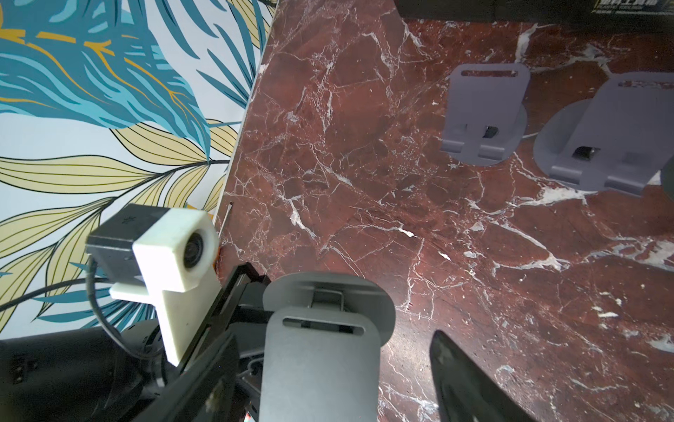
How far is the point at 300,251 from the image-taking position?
418 millimetres

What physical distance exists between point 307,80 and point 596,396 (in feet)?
1.750

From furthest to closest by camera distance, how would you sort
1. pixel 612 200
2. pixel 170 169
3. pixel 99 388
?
pixel 170 169
pixel 612 200
pixel 99 388

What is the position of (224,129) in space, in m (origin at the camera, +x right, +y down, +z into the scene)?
(-0.263, -0.179, 0.587)

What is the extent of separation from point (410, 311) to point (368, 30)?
40.5 cm

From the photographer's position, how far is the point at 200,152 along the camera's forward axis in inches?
22.00

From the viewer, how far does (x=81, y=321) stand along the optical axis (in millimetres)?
481

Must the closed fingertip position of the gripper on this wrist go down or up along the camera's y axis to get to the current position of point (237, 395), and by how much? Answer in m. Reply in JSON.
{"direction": "down", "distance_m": 0.063}

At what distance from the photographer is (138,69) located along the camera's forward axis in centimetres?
42.3

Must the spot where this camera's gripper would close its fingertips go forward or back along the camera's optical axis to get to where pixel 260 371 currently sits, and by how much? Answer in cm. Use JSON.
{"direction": "forward", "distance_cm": 4.6}

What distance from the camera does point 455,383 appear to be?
3.00 inches

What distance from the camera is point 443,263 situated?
0.297 metres

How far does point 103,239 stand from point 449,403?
6.14 inches

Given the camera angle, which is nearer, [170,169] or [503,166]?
[503,166]

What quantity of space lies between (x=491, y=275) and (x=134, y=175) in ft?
2.049

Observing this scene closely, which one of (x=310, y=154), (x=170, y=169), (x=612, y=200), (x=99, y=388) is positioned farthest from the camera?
(x=170, y=169)

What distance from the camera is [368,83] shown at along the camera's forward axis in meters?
0.376

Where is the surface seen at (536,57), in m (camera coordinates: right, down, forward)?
(0.232, -0.157, 0.267)

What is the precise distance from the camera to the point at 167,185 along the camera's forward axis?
0.529 m

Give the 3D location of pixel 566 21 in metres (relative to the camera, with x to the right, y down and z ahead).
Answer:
(0.246, -0.180, 0.246)

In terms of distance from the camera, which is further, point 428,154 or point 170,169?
point 170,169

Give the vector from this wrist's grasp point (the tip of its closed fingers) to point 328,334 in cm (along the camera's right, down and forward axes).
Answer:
(-0.2, 0.6, 1.8)

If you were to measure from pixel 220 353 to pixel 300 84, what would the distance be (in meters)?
0.458

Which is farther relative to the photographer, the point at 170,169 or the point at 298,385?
the point at 170,169

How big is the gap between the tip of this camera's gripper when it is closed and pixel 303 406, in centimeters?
3.8

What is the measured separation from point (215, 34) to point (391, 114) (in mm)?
422

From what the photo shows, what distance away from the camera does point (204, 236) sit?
0.130m
